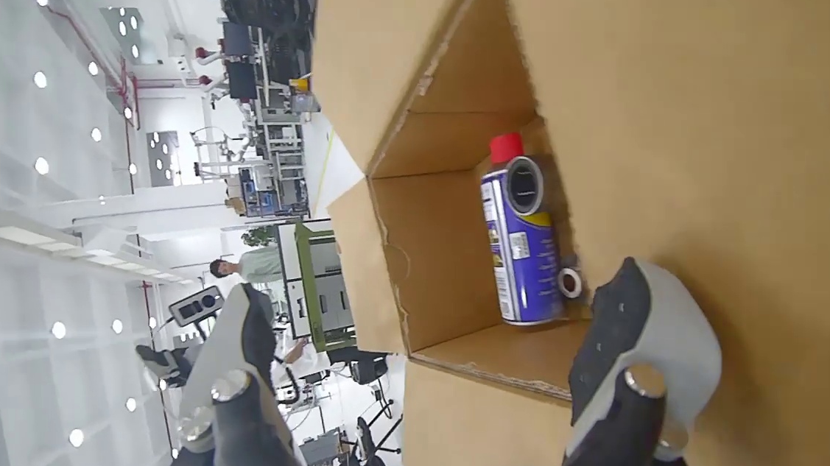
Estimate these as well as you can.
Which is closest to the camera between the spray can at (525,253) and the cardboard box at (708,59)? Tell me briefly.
Pretty sure it's the cardboard box.
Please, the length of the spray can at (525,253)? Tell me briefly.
19.3 centimeters.
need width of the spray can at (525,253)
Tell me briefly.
I'd put it at 6.3 centimeters.
